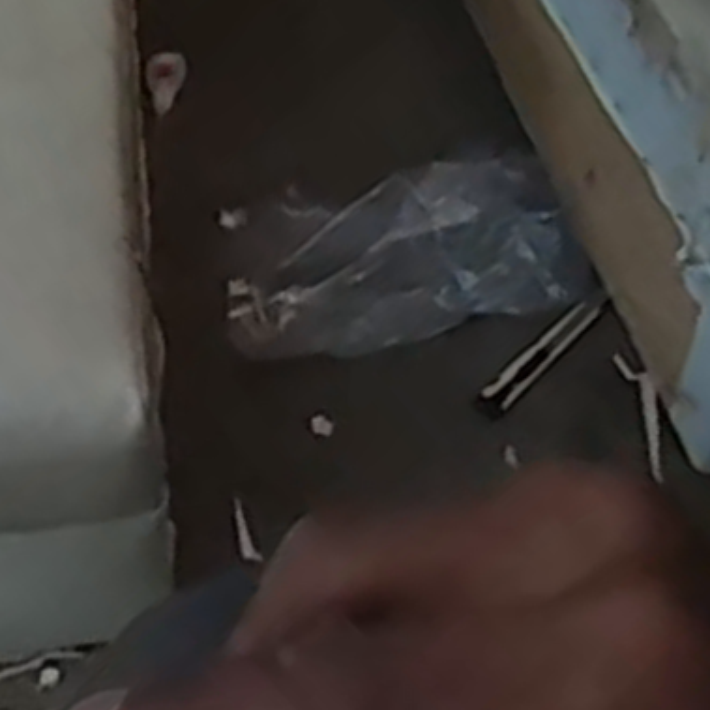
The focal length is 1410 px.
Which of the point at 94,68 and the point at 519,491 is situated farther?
the point at 94,68

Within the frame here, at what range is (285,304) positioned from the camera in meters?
1.078

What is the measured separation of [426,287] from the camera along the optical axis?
3.518ft

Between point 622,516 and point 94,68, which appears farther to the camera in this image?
point 94,68

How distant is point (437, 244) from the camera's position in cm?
107.3

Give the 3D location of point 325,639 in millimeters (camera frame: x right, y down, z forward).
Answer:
(-5, 44, 228)

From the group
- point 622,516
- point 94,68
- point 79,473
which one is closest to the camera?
point 622,516

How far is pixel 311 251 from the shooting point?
1090 millimetres

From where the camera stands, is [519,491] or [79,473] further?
[79,473]

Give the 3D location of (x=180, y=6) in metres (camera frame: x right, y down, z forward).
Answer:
(-0.177, -0.352, 1.395)

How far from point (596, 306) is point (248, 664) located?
87.6 centimetres

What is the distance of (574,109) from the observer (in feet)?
3.456

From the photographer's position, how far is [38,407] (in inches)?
28.09

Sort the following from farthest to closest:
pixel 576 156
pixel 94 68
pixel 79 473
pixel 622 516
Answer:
pixel 576 156
pixel 94 68
pixel 79 473
pixel 622 516

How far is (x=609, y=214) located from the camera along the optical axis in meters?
1.041

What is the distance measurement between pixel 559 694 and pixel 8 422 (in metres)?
0.536

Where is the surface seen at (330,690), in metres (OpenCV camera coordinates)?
(-0.004, 0.050, 0.221)

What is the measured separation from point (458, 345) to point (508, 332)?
0.130ft

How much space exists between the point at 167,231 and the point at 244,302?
83mm

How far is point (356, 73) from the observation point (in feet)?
4.392

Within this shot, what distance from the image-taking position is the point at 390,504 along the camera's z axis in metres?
0.991

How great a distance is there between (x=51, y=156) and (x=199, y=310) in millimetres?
304

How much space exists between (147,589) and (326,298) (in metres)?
0.277
